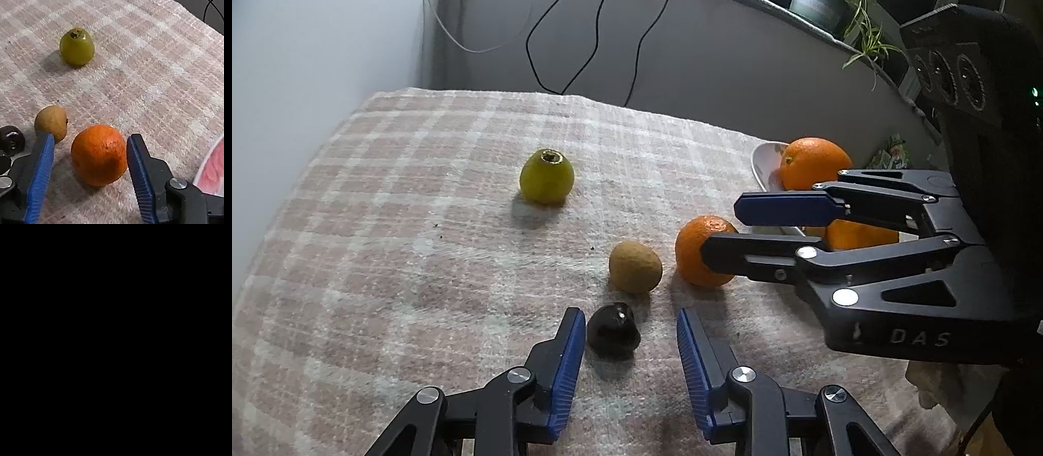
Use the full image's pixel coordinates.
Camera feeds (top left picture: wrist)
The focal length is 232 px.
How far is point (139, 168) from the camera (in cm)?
9.0
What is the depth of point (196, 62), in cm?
21.6
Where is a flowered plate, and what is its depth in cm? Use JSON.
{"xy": [221, 163], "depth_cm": 12.8}
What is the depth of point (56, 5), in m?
0.276
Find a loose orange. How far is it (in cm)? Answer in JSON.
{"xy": [99, 155], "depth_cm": 13.0}
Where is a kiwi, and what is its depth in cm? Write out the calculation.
Location: (51, 123)
Edges: (38, 112), (67, 130)
Span in pixels = sqrt((67 - 38)**2 + (130 - 112)**2) = 34 px
Real span ~ 2.4 cm
Distance from the camera = focal length * real span / span in pixels = 232 * 2.4 / 34 = 16.4 cm
